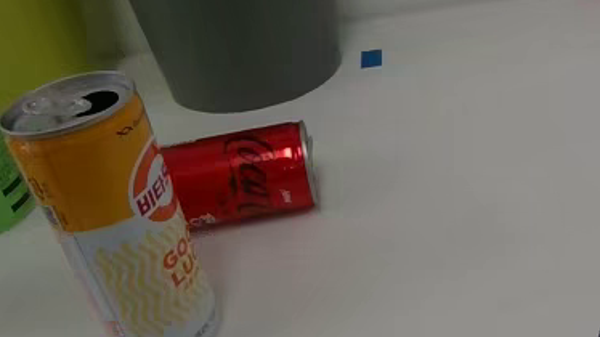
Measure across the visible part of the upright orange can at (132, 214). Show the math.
True size ≈ 4.9 cm
Opposite edges: (63, 249), (173, 194)
Size in pixels = √((173 − 63)² + (249 − 194)²) = 123 px
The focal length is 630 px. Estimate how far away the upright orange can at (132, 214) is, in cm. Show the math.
Distance from the camera = focal length × true size ÷ size in pixels = 630 × 4.9 ÷ 123 = 25.1 cm
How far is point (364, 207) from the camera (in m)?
0.384
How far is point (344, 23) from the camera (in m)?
0.659
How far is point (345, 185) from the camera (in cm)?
40.7
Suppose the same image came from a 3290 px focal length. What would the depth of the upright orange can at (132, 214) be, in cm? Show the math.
Distance from the camera = focal length × true size ÷ size in pixels = 3290 × 4.9 ÷ 123 = 131.1 cm
